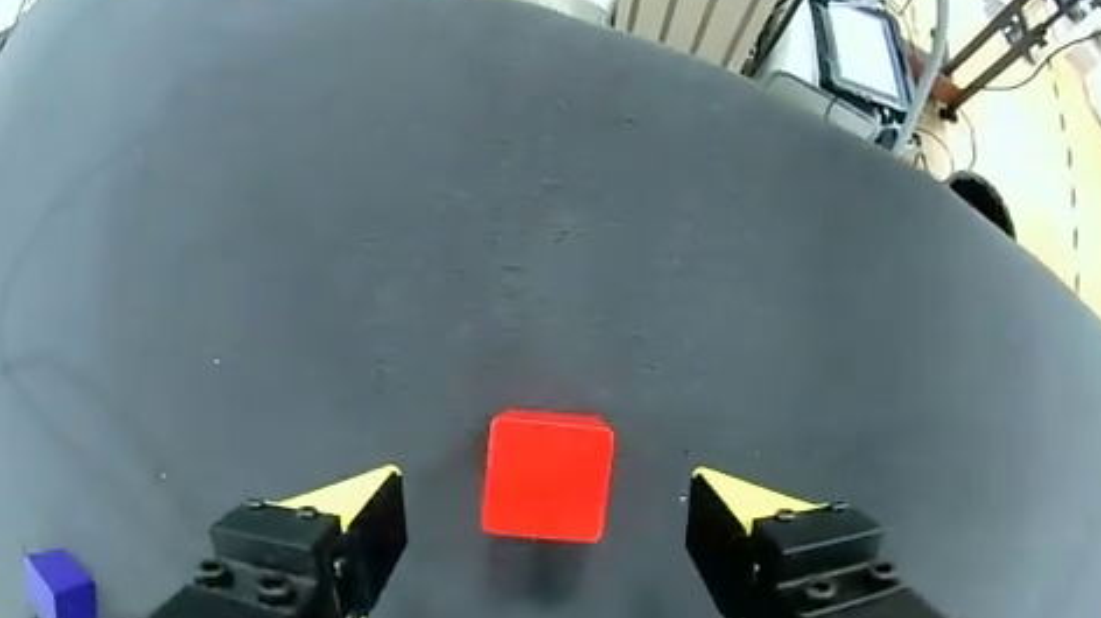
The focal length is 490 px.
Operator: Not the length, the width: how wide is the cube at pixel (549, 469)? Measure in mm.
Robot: 30
